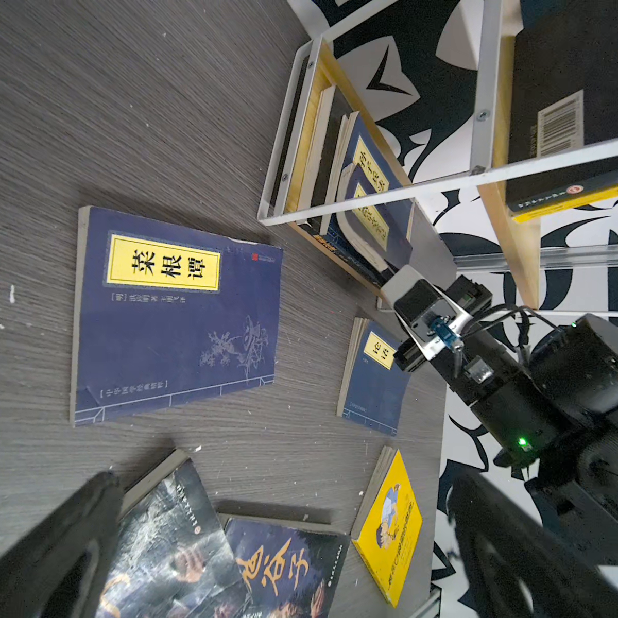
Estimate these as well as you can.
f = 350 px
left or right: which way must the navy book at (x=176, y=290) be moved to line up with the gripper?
right
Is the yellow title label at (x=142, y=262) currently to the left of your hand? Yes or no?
yes
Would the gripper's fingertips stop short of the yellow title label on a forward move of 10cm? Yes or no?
yes
